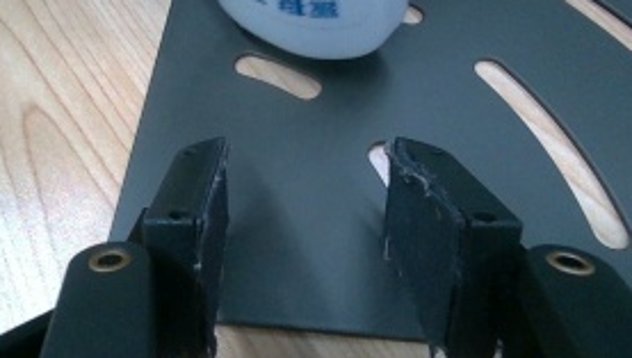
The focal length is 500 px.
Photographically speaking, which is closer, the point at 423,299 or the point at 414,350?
the point at 423,299

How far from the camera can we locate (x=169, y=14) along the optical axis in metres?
0.145

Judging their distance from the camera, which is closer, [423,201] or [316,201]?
[423,201]

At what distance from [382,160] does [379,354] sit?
39 millimetres

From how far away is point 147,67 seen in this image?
0.446 ft

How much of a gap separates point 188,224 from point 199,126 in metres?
0.049

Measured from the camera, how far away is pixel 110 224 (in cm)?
10.9

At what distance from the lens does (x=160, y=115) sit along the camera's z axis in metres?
0.123

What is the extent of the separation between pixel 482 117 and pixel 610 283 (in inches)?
2.76

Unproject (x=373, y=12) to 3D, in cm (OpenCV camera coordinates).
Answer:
(1.2, -3.4, 10.3)

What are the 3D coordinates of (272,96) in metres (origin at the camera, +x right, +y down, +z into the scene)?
(-0.011, -0.020, 0.122)

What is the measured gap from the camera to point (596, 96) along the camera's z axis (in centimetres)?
13.5

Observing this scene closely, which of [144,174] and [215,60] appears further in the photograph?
[215,60]

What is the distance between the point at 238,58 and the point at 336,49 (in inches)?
1.46

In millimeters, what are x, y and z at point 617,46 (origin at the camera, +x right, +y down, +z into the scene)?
(82, -36, 144)

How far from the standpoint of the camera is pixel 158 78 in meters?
0.133

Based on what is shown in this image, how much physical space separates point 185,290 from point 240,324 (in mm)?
36

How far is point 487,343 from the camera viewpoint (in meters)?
0.076

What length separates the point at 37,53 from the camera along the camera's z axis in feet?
0.451

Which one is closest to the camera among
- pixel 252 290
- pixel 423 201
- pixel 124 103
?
pixel 423 201

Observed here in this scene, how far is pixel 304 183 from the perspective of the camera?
119mm

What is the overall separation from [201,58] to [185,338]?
0.288 ft

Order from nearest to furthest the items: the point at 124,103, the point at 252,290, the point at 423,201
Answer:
1. the point at 423,201
2. the point at 252,290
3. the point at 124,103
